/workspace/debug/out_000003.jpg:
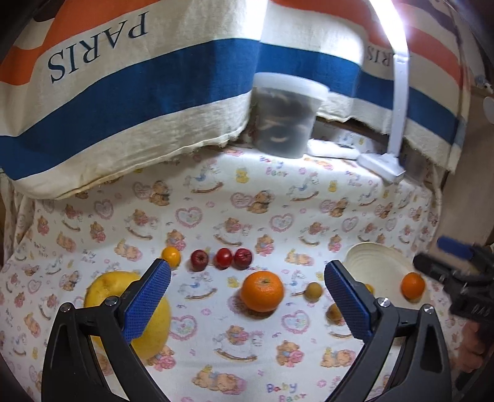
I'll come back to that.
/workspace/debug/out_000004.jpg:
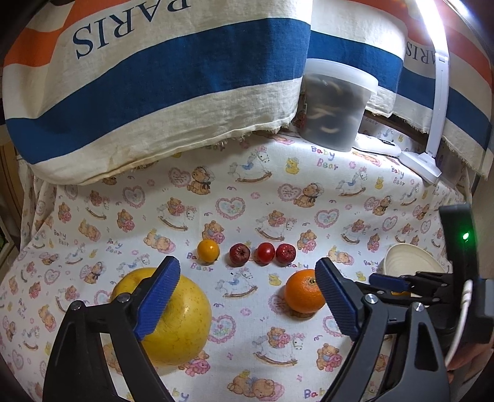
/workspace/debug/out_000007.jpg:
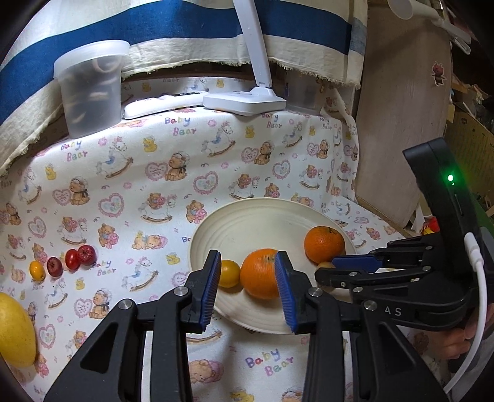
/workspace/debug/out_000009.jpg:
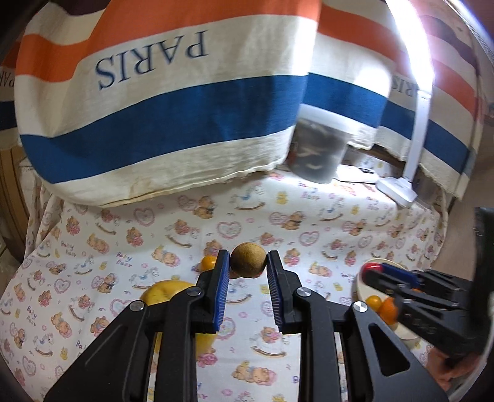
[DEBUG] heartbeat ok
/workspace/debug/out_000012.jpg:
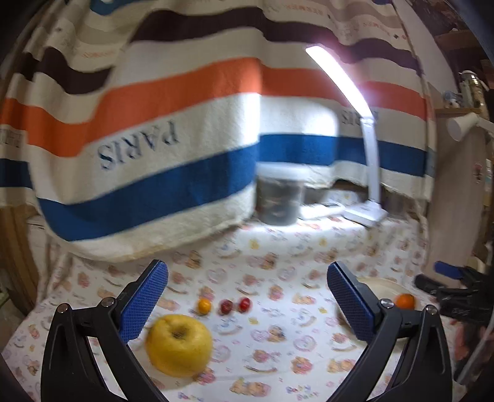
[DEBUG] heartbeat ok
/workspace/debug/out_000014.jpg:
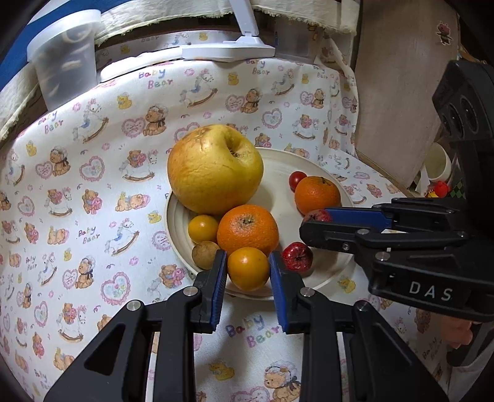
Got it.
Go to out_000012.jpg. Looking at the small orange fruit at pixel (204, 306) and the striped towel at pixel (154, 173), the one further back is the small orange fruit.
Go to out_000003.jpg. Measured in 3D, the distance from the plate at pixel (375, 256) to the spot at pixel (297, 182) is 224 mm.
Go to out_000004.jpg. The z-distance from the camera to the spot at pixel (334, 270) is 91 mm.
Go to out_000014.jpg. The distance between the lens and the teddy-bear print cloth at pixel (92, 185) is 181 mm.
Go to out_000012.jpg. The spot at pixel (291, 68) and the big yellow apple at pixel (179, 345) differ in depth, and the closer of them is the big yellow apple at pixel (179, 345).
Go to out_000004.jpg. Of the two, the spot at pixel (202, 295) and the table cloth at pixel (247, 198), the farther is the table cloth at pixel (247, 198).
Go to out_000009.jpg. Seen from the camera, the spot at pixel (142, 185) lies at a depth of 188 mm.
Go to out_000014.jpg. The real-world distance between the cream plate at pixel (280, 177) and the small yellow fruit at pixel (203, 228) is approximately 130 mm.
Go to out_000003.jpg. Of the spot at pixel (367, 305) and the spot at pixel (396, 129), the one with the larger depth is the spot at pixel (396, 129).
